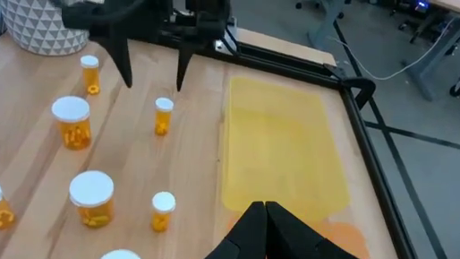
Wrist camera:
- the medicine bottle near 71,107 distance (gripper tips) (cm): 36.7
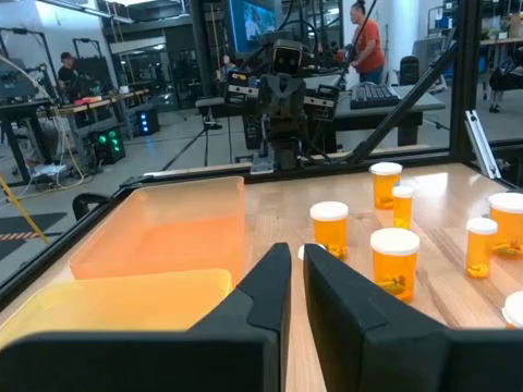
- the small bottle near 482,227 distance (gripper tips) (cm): 32.0
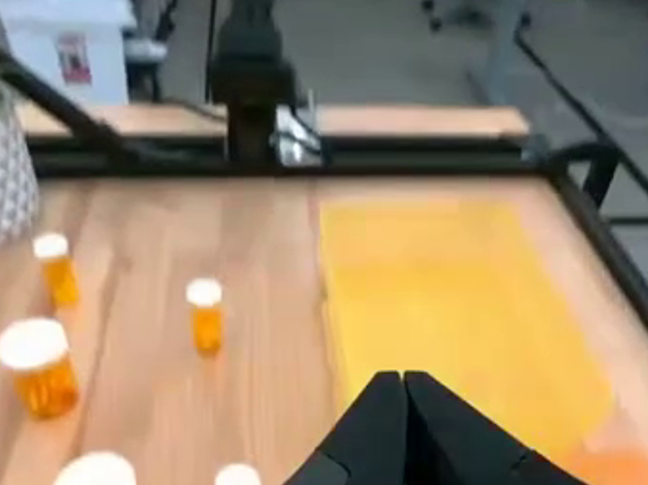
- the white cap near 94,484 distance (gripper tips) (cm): 30.2
